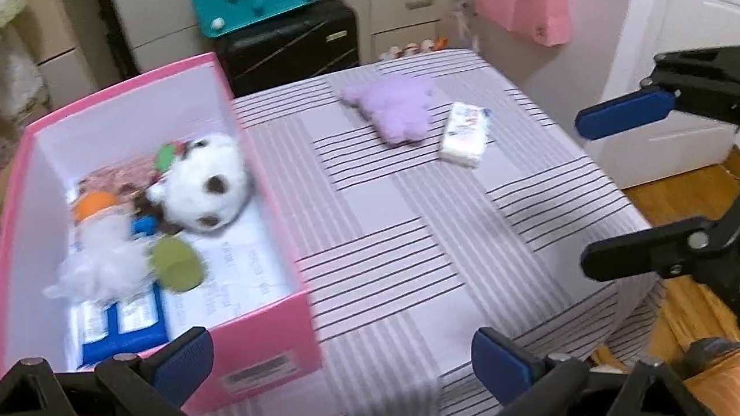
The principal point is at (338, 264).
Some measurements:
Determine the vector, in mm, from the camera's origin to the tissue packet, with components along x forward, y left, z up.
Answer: 410, -129, 99
